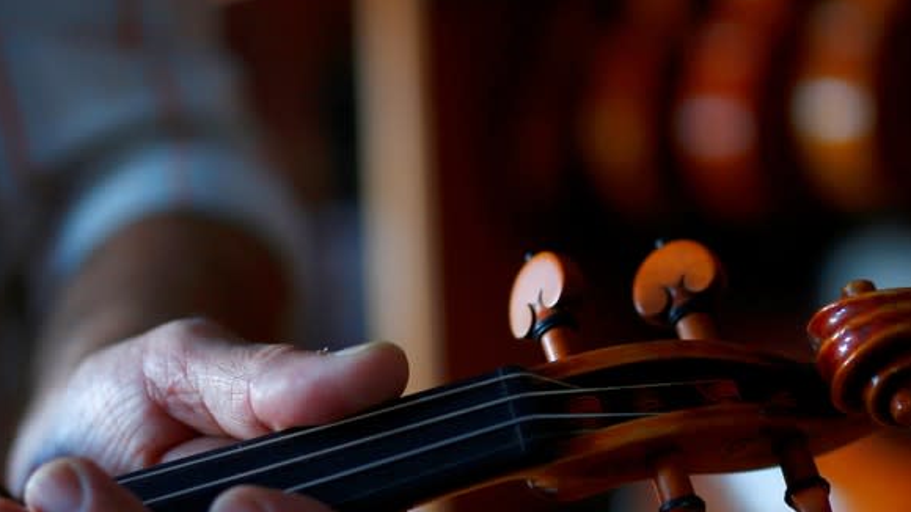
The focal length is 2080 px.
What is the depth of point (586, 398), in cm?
50.2
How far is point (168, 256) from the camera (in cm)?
68.5
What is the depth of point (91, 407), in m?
0.566
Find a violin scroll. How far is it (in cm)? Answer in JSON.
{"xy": [728, 398], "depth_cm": 50.9}
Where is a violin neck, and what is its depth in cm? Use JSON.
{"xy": [366, 453], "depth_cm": 49.5}
